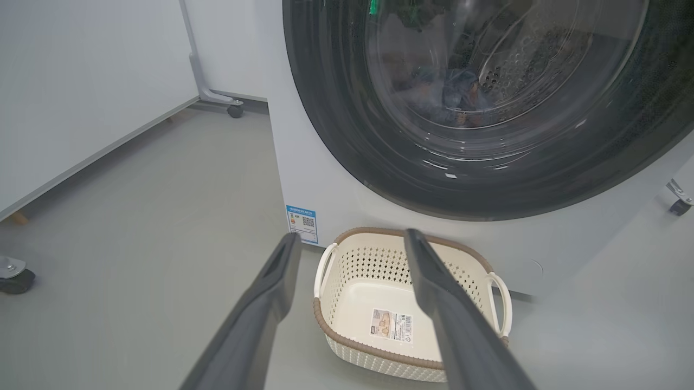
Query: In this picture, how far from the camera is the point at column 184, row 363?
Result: Maybe 41 cm.
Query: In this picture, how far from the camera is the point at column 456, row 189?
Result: Maybe 42 cm.
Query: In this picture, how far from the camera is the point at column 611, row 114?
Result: Maybe 30 cm.
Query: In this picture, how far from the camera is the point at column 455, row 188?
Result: Maybe 41 cm.
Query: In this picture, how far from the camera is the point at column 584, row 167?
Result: Maybe 33 cm.
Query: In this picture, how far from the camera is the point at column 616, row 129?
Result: Maybe 31 cm.
